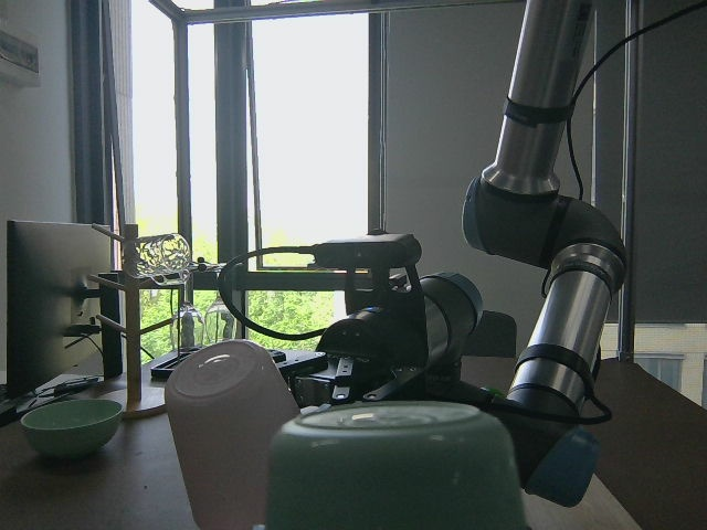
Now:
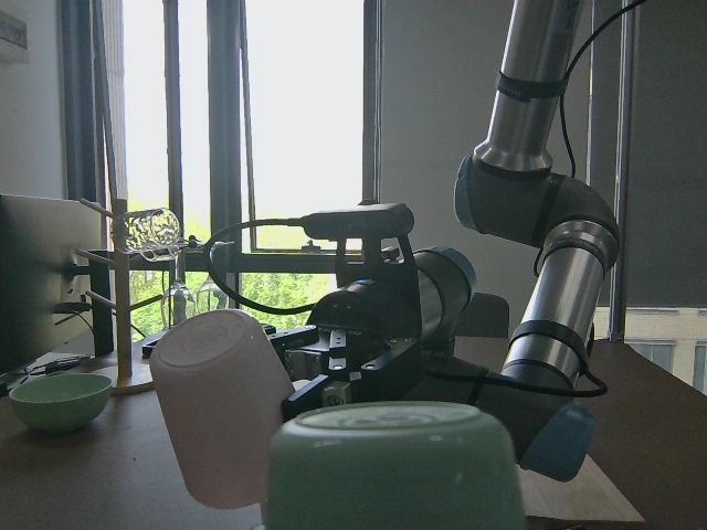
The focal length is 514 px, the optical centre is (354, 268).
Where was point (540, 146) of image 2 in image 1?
[548, 169]
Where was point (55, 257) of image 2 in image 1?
[65, 281]
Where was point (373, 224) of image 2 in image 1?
[382, 255]
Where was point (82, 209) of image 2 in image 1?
[92, 233]
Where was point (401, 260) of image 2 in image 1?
[408, 287]
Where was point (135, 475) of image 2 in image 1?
[145, 504]
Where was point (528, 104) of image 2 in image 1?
[535, 129]
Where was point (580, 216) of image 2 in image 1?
[587, 240]
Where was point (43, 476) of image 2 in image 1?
[54, 505]
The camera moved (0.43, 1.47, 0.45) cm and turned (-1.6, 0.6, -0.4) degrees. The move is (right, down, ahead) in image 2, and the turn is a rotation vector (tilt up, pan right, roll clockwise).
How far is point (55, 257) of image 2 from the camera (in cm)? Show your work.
Match in image 1: (65, 281)
Lens distortion: small
Without the rotation = (65, 281) rotated by (1.6, -0.6, 0.4) degrees = (58, 265)
Shift in y = 265 - 257 = 8 px, too small to triangulate
Depth by eye ≈ 107.2 cm
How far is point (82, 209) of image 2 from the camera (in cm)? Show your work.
Match in image 1: (92, 233)
Lens distortion: small
Without the rotation = (92, 233) rotated by (1.6, -0.6, 0.4) degrees = (85, 216)
Shift in y = 216 - 209 = 7 px, too small to triangulate
Depth by eye ≈ 120.2 cm
